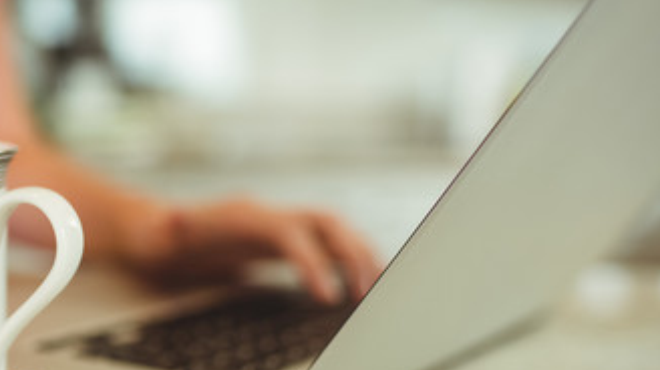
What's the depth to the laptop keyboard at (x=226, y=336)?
24.8 inches
